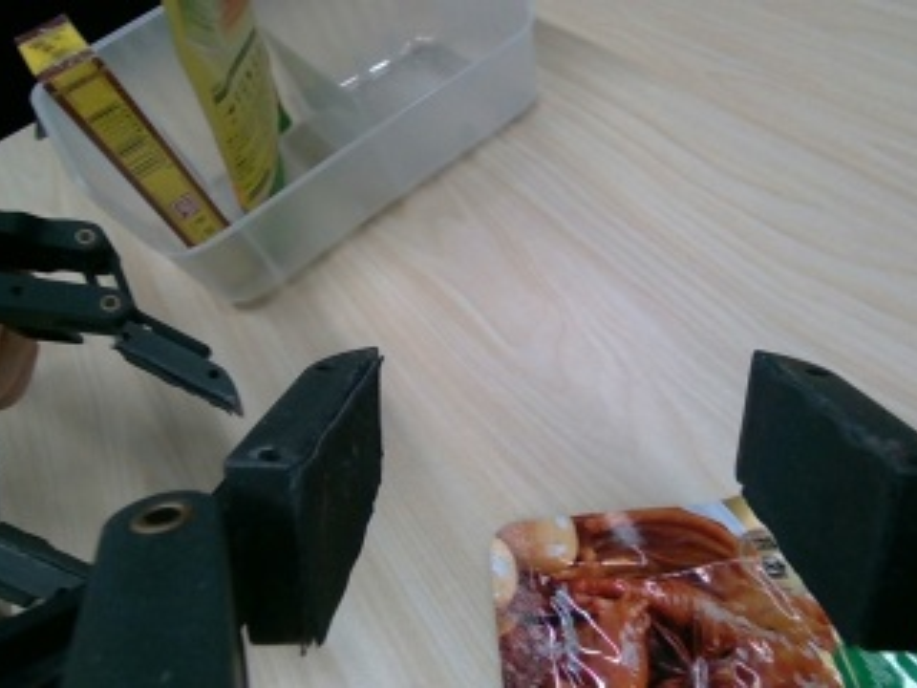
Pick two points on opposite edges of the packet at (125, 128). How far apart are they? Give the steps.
Real size ≈ 2.1 cm
Opposite edges: (101, 148), (141, 116)
Apparent size = √((141 - 101)² + (148 - 116)²) = 51 px
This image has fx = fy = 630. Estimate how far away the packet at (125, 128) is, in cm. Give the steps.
Depth = focal length · real size / apparent size = 630 · 2.1 / 51 = 25.9 cm
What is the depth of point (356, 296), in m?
0.31
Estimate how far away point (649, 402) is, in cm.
24.2
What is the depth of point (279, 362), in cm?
29.8
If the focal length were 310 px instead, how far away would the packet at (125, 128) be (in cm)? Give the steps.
Depth = focal length · real size / apparent size = 310 · 2.1 / 51 = 12.8 cm
